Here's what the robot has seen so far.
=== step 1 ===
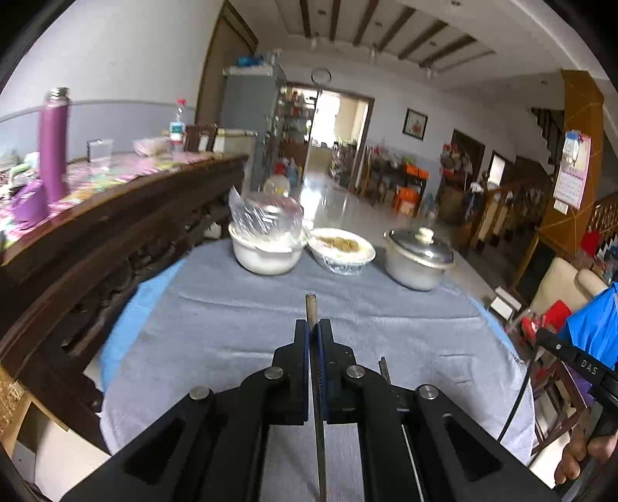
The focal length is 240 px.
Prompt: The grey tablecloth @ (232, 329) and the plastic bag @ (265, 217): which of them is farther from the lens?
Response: The plastic bag is further away.

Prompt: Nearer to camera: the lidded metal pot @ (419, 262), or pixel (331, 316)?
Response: pixel (331, 316)

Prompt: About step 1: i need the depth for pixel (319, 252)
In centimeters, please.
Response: Roughly 59.8 cm from the viewpoint.

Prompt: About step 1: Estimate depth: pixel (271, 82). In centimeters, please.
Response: Estimated at 217.6 cm.

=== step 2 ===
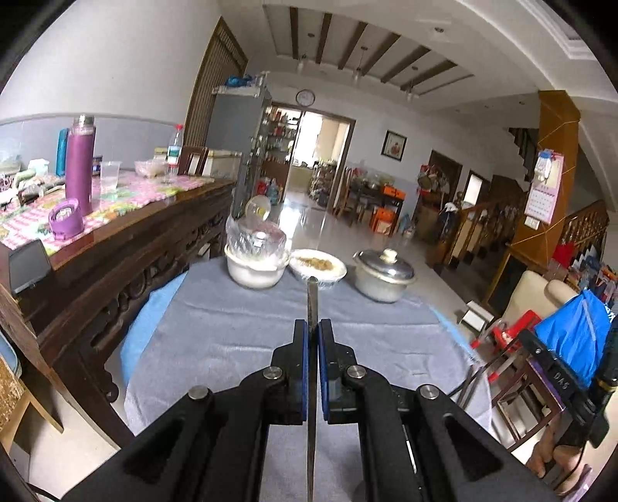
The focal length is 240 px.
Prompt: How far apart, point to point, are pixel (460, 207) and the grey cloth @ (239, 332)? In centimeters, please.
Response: Best guess: 342.2 cm.

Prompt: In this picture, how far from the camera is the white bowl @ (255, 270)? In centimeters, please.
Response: About 57.8 cm.

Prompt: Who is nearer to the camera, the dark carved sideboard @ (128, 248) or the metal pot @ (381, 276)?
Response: The dark carved sideboard, by the look of it.

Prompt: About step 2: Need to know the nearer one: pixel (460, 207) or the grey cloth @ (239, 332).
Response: The grey cloth @ (239, 332) is closer to the camera.

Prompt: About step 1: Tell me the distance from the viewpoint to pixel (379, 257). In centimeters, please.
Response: 71.6 cm from the camera.

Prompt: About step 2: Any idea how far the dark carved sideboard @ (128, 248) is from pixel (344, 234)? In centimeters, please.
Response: Roughly 342.2 cm.

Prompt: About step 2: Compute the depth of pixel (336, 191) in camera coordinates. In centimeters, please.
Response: It's roughly 473.4 cm from the lens.

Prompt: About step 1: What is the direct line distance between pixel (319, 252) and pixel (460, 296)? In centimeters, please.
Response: Looks like 43.8 cm.

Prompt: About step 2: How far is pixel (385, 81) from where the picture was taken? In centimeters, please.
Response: Roughly 301.3 cm from the viewpoint.

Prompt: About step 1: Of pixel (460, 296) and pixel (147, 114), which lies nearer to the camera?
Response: Pixel (460, 296) is closer to the camera.

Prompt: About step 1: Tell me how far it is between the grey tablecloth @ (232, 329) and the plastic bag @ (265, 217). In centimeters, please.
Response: I get 21.9 cm.

